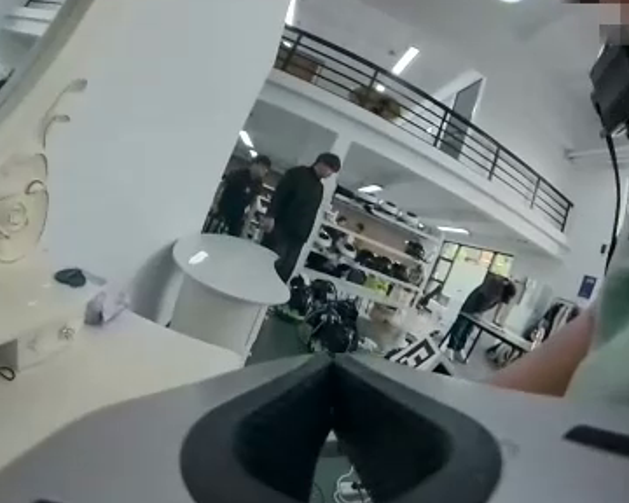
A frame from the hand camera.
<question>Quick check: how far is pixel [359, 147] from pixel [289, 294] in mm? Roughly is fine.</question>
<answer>3090 millimeters</answer>
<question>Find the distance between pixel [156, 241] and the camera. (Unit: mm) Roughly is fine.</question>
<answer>986 millimeters</answer>
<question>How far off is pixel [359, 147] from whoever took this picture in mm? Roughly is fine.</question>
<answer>3676 millimeters</answer>
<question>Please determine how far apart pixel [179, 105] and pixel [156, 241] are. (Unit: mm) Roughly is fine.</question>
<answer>555 millimeters</answer>
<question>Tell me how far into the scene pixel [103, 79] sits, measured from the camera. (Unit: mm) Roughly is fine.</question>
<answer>335 millimeters</answer>
